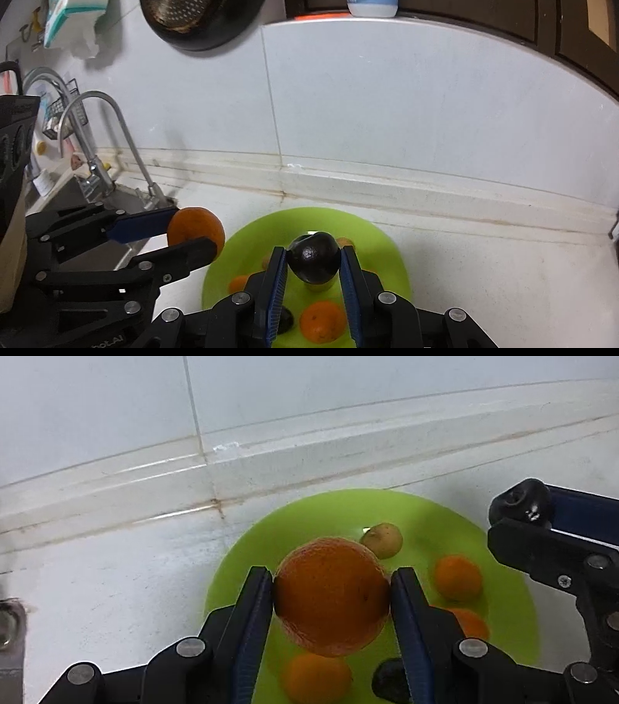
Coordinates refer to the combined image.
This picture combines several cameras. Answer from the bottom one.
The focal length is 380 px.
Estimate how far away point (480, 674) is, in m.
0.066
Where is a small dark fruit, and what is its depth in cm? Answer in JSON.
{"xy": [392, 681], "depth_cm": 18.4}
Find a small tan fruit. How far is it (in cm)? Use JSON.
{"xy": [382, 538], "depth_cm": 26.1}
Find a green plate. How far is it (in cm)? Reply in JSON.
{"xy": [509, 605], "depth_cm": 23.2}
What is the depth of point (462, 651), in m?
0.074
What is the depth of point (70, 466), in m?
0.252
